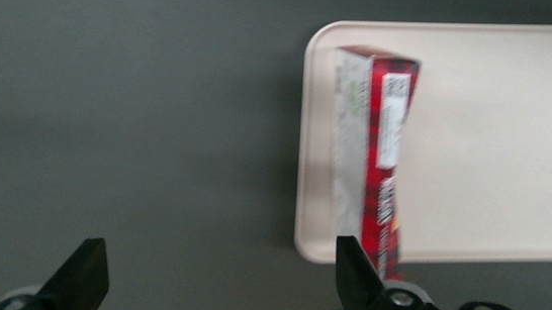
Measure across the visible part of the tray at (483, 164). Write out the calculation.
Actual size: about 27.0 cm
Edges: (431, 24), (431, 261)
Apparent size = 261 - 24 = 237 px
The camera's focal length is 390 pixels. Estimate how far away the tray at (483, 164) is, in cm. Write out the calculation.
Distance from the camera = focal length * actual size / apparent size = 390 * 27.0 / 237 = 44.4 cm
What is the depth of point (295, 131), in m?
0.415
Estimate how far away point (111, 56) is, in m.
0.388
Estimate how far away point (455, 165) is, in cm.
42.8
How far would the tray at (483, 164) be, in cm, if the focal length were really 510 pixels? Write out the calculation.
Distance from the camera = focal length * actual size / apparent size = 510 * 27.0 / 237 = 58.1 cm
